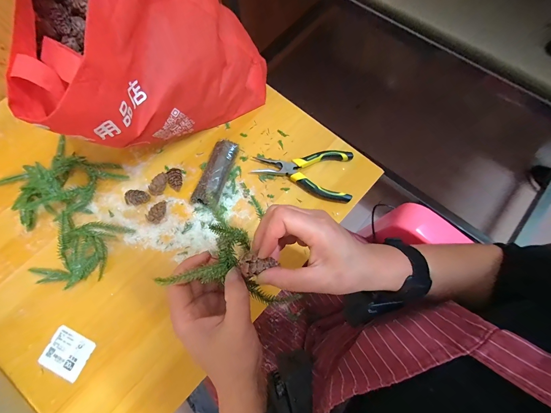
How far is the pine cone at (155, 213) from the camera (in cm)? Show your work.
Edge pixels: (164, 200), (150, 222)
Physical size parallel to the image plane ≈ 3.9 cm
Size in pixels = √((164 - 150)² + (222 - 200)²) = 26 px
Focal length ≈ 260 px
Distance from the camera = focal length × physical size / size in pixels = 260 × 3.9 / 26 = 39.0 cm
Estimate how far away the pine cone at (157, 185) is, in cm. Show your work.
Edge pixels: (165, 172), (152, 195)
Physical size parallel to the image plane ≈ 4.0 cm
Size in pixels = √((165 - 152)² + (195 - 172)²) = 26 px
Distance from the camera = focal length × physical size / size in pixels = 260 × 4.0 / 26 = 40.0 cm
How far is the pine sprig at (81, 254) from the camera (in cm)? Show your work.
Edge pixels: (29, 270), (133, 230)
Physical size parallel to the image plane ≈ 15.5 cm
Size in pixels = √((133 - 29)² + (270 - 230)²) = 111 px
Distance from the camera = focal length × physical size / size in pixels = 260 × 15.5 / 111 = 36.3 cm
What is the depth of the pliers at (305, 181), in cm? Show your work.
Edge pixels: (252, 157), (350, 160)
Physical size parallel to the image plane ≈ 15.1 cm
Size in pixels = √((350 - 252)² + (160 - 157)²) = 98 px
Distance from the camera = focal length × physical size / size in pixels = 260 × 15.1 / 98 = 40.1 cm
